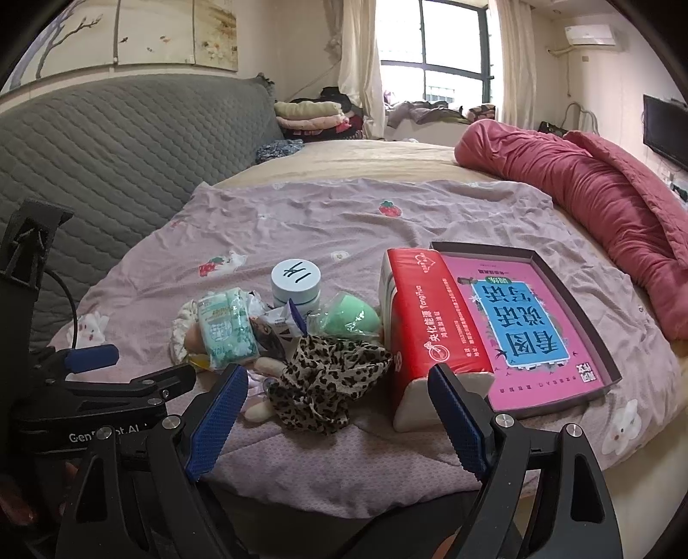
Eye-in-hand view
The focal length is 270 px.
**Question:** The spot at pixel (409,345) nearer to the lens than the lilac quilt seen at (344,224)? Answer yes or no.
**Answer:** Yes.

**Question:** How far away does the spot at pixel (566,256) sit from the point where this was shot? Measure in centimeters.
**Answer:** 41.9 cm, roughly.

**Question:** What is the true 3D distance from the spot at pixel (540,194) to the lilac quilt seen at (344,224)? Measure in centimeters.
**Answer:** About 68.3 cm apart.

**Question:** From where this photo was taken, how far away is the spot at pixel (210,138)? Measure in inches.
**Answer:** Roughly 36.2 in from the viewpoint.

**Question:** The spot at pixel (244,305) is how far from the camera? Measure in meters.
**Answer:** That's 0.257 m.

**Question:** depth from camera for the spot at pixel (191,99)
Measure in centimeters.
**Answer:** 75.4 cm or so.

